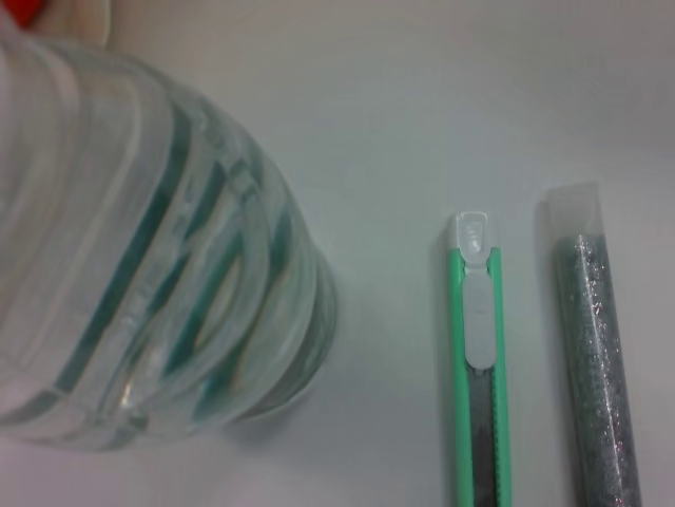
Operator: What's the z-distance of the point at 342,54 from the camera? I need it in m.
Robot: 0.223
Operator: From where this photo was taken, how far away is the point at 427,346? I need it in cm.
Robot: 20.2
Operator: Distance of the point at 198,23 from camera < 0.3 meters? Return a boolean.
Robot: True
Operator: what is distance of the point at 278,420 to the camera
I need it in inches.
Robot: 8.0
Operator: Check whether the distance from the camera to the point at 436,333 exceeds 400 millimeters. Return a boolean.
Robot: False
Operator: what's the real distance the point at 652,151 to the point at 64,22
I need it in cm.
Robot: 20.5
